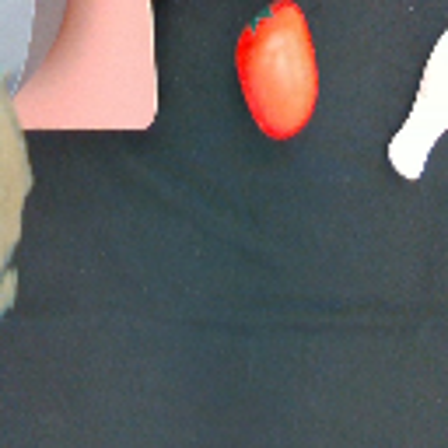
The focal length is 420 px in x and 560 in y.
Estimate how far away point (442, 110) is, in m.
0.33
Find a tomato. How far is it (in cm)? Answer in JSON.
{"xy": [278, 68], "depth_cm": 29.1}
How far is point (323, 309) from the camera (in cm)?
38.3
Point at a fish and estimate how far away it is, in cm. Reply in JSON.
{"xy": [421, 120], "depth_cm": 33.6}
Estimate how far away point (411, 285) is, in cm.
38.3
